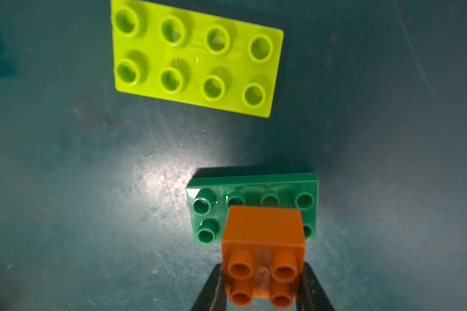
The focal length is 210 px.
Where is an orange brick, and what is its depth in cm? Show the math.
Pixel: (262, 236)
Opposite edges: (222, 254), (304, 259)
Size in the image = sqrt((304 - 222)**2 + (259 - 254)**2) = 82 px
Actual size ~ 3.1 cm
Distance = focal length * actual size / size in the image = 210 * 3.1 / 82 = 7.9 cm
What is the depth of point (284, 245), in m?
0.077
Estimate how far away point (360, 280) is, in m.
0.132
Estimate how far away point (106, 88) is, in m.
0.096
